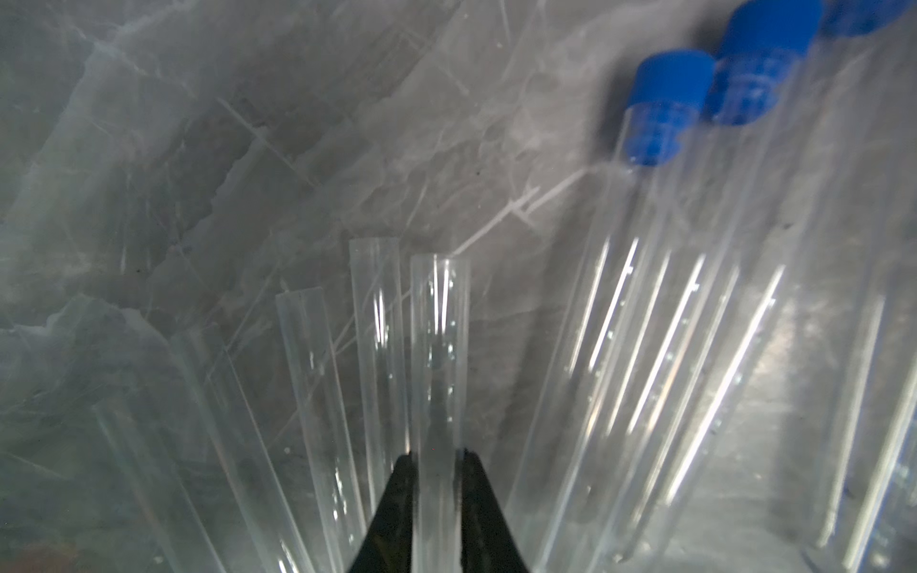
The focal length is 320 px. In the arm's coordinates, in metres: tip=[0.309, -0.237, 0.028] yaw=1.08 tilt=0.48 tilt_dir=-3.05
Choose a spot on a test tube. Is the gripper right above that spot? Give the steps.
Test tube: pixel (441, 275)
Where the gripper would land: (459, 445)
Gap right in the image ≈ -0.005 m
Gap up in the image ≈ 0.054 m
Image right, in the arm's axes = (cos(yaw), sin(yaw)) = (cos(1.08), sin(1.08)) = (0.471, 0.882)
Image up, in the arm's axes = (-sin(yaw), cos(yaw)) = (-0.882, 0.471)
Move = gap right × image right + gap up × image up = -0.005 × (0.471, 0.882) + 0.054 × (-0.882, 0.471) = (-0.050, 0.021) m
New position = tip + move = (0.309, -0.237) + (-0.050, 0.021) = (0.259, -0.216) m
Distance to move = √((-0.050)² + 0.021²) = 0.054 m
Lined up (within 0.02 m)? 0.054 ≥ 0.02, so no
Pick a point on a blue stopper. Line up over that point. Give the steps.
Blue stopper: pixel (673, 78)
Where the gripper would land: (459, 445)
Gap right in the image ≈ 0.052 m
Gap up in the image ≈ 0.095 m
Image right, in the arm's axes = (cos(yaw), sin(yaw)) = (cos(1.08), sin(1.08)) = (0.471, 0.882)
Image up, in the arm's axes = (-sin(yaw), cos(yaw)) = (-0.882, 0.471)
Move = gap right × image right + gap up × image up = 0.052 × (0.471, 0.882) + 0.095 × (-0.882, 0.471) = (-0.059, 0.091) m
New position = tip + move = (0.309, -0.237) + (-0.059, 0.091) = (0.250, -0.146) m
Distance to move = √((-0.059)² + 0.091²) = 0.108 m
Lined up before the move (within 0.02 m)? 0.108 ≥ 0.02, so no
